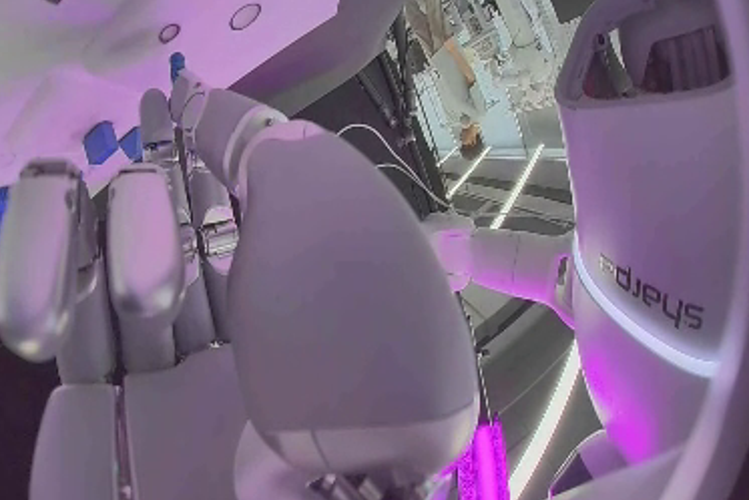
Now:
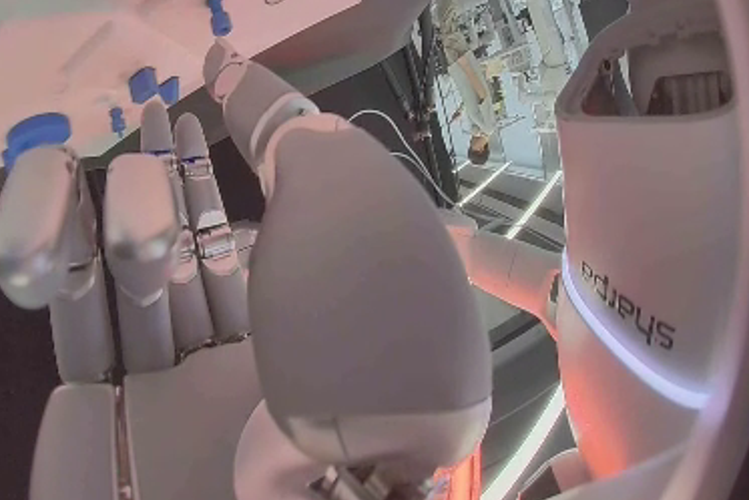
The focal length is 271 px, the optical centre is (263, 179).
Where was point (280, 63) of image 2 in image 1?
[254, 90]
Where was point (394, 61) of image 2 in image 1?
[371, 70]
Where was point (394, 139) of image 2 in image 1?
[380, 149]
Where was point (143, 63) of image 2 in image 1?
[97, 117]
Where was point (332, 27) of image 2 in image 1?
[307, 45]
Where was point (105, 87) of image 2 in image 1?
[60, 149]
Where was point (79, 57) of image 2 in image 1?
[22, 122]
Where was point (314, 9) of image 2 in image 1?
[287, 28]
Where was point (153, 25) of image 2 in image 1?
[101, 73]
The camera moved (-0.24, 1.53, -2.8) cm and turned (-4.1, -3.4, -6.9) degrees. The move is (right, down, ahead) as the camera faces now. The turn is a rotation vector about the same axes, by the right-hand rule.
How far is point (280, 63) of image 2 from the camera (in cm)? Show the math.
Same point in image 1: (254, 90)
Lens distortion: too large to triangulate
Depth ~ 35.9 cm
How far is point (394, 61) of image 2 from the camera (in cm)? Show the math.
Same point in image 1: (371, 70)
Lens distortion: too large to triangulate
Depth ~ 67.8 cm
